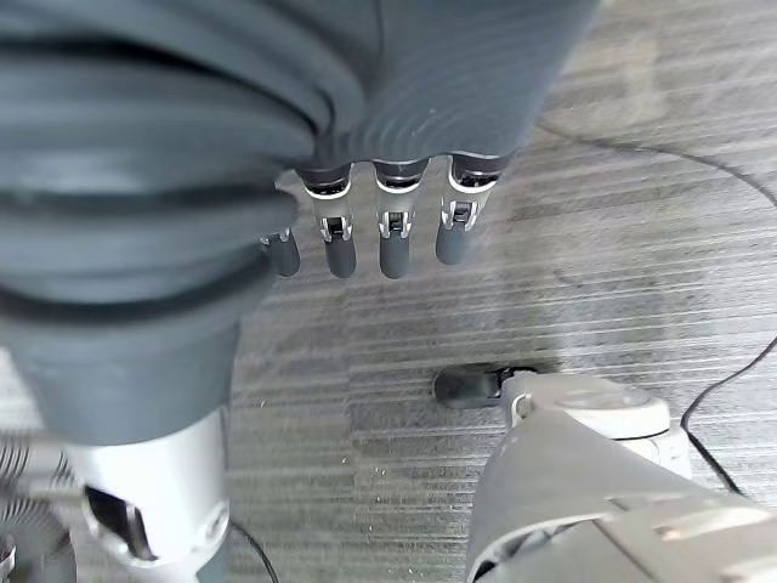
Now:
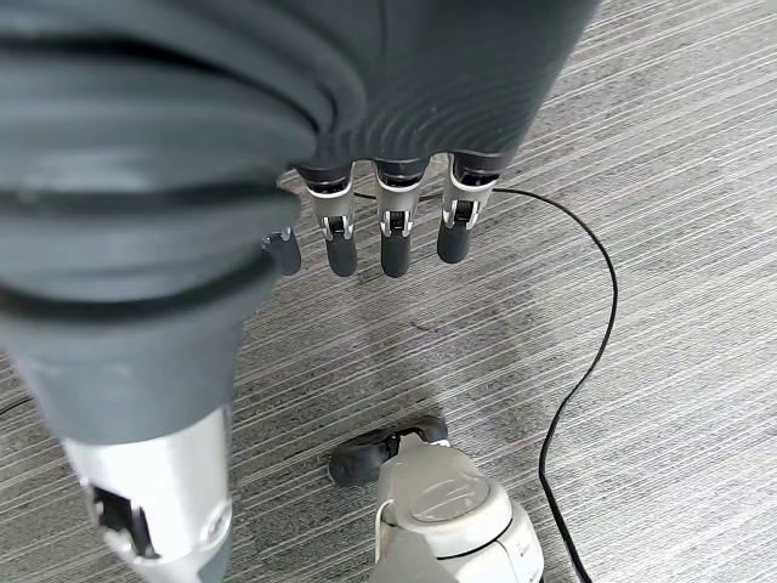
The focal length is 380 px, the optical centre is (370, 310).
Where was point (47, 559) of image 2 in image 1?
hidden
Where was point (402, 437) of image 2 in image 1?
[516, 372]
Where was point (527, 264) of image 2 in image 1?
[706, 242]
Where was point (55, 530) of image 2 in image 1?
hidden
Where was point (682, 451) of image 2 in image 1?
out of view
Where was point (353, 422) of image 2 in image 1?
[466, 349]
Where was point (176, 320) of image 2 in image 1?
on the gripper
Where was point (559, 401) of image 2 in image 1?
[693, 393]
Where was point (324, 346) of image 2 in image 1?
[459, 271]
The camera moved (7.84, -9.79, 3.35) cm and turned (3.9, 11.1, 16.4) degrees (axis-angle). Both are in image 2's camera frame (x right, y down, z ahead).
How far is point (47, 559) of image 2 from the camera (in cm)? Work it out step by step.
Same point in image 1: hidden, so can't triangulate
Depth by eye ~ 58.1 cm
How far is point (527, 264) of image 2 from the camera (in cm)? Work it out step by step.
Same point in image 1: (706, 242)
Lens distortion: small
Corrected for the turn = (706, 242) rotated by (-3.9, -11.1, -16.4) degrees = (566, 206)
Parallax in y = 206 - 264 = -58 px
Pixels from centre = 206 - 310 = -104 px
Depth = (focal length * move down - pixels from centre * move ahead) / parallax = (380 * (-9.79) - (-104) * 3.35) / (-58) = (-3720.2 - (-348.4)) / (-58) = -3371.8 / (-58) = 58.1 cm
